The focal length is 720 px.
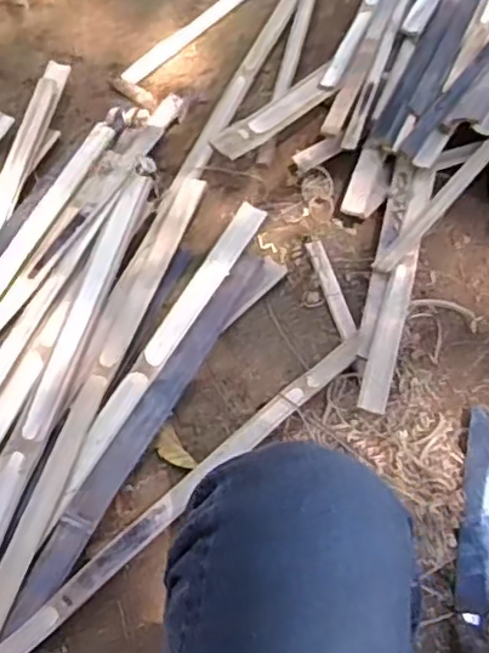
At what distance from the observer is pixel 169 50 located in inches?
46.39

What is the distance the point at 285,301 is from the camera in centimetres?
95.3

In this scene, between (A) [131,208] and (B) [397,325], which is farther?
(A) [131,208]

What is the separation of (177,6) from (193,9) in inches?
1.09

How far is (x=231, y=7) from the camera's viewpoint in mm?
1236

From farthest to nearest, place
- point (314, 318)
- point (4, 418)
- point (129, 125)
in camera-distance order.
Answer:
point (129, 125), point (314, 318), point (4, 418)

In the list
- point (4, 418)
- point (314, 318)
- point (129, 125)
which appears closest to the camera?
point (4, 418)

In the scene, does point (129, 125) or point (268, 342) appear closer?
point (268, 342)

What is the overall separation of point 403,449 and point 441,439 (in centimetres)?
5.9

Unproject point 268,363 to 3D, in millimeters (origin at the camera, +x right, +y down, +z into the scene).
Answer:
(30, 48, 909)

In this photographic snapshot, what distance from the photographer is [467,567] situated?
0.80 metres

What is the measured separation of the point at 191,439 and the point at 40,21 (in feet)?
2.56

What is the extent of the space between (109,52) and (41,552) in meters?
0.80

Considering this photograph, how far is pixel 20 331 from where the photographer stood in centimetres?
89.0

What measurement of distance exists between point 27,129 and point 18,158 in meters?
0.05

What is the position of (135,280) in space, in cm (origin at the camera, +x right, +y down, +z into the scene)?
(-14.4, -5.9, 94.3)

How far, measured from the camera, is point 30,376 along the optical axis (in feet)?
2.87

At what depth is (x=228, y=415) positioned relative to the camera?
88.5 cm

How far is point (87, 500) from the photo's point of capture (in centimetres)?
80.5

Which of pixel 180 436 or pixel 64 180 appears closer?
pixel 180 436

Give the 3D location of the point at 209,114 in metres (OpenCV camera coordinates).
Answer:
(-0.055, -0.319, 1.122)

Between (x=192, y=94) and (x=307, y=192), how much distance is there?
0.880ft

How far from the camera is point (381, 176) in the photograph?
0.99m
